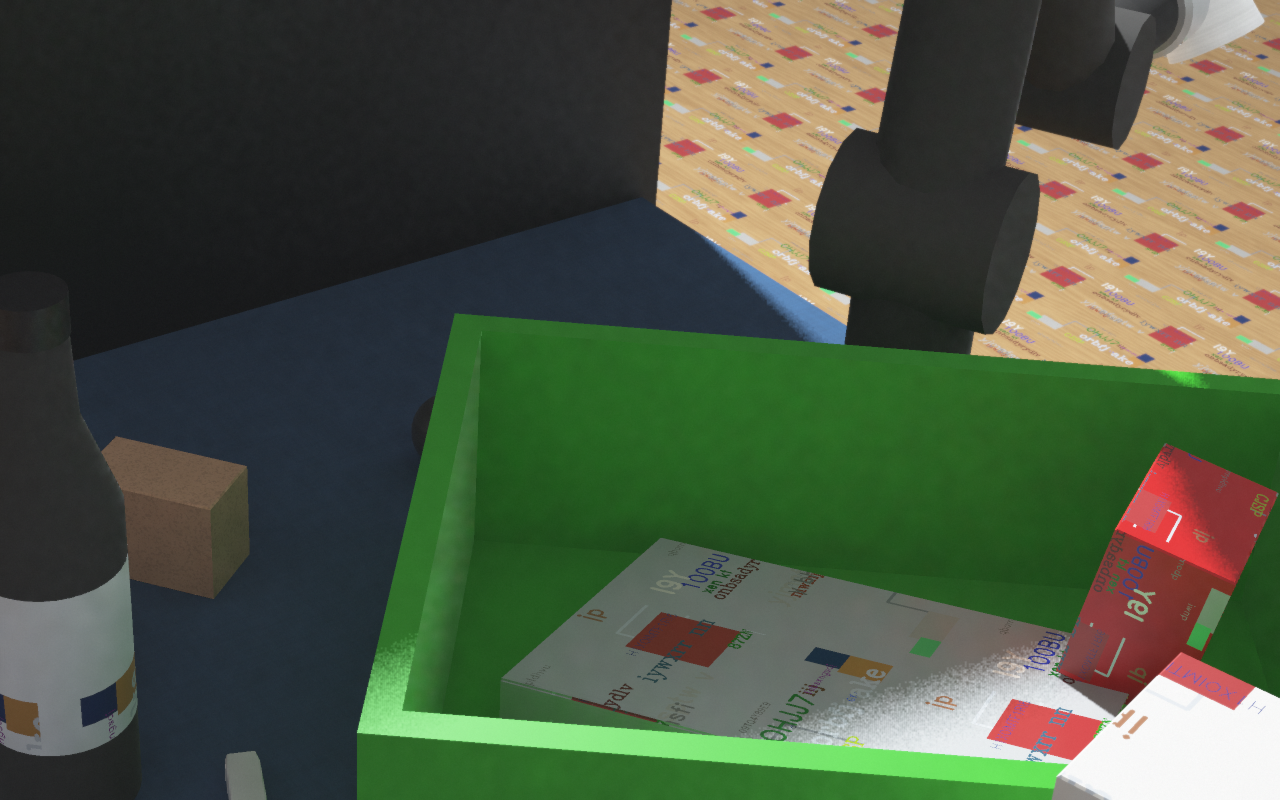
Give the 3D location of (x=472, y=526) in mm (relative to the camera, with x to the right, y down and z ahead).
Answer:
(-80, 60, 1064)

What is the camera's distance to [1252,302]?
337.8cm

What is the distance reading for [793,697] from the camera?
35.96 inches

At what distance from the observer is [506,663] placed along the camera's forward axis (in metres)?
1.00

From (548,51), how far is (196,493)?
1.366 ft

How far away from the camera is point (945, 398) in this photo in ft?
3.38

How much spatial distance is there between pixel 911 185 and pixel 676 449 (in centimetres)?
16.7

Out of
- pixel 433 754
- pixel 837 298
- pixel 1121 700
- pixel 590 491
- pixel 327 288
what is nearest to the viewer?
pixel 433 754

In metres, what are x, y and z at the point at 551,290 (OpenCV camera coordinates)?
(-0.052, -0.064, 1.307)

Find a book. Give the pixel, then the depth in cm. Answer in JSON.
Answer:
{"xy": [804, 665], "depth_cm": 94.0}

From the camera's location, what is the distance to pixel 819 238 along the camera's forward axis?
3.523ft

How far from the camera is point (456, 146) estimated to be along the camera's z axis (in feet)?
4.28

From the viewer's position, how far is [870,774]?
776 mm

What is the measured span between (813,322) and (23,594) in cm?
58.0

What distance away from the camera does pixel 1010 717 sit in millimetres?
906

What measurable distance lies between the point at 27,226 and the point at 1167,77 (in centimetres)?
327.2

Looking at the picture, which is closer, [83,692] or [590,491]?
[83,692]

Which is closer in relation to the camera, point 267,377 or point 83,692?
point 83,692
